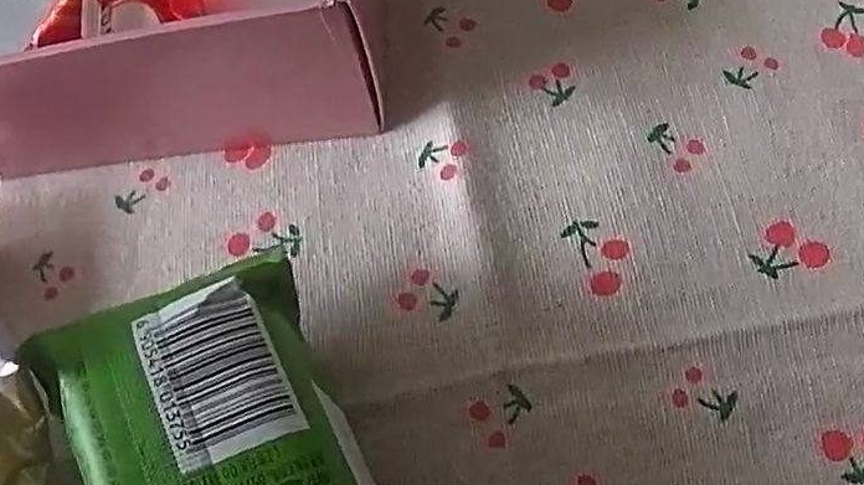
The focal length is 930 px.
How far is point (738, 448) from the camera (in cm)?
16.1
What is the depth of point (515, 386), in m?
0.18
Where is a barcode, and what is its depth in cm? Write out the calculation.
Position in the image: (217, 378)
Edges: (154, 399), (273, 352)
Size in the image = √((273 − 154)² + (399 − 352)²) = 128 px
Physical size ≈ 2.0 cm
Distance from the camera = focal length × physical size / size in the image = 930 × 2.0 / 128 = 14.5 cm
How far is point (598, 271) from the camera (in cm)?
18.4
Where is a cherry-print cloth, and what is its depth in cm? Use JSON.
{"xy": [790, 108], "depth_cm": 18.5}
